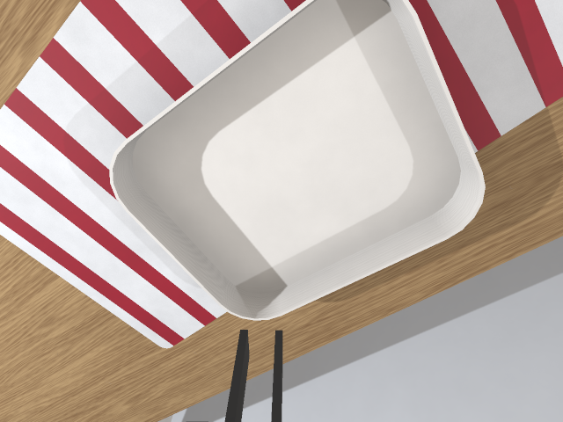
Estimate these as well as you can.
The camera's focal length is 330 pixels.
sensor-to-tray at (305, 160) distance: 11.3 inches
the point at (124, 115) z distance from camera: 10.9 inches
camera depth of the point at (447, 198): 11.8 inches
